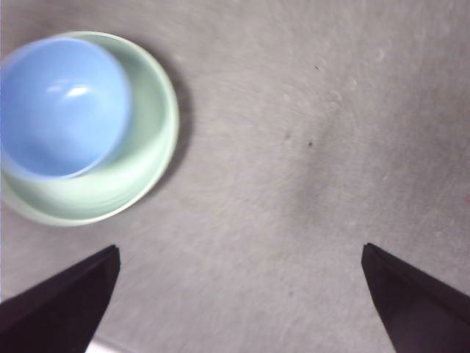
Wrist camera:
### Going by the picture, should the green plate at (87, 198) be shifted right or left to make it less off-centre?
right

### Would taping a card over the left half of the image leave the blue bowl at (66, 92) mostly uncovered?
no

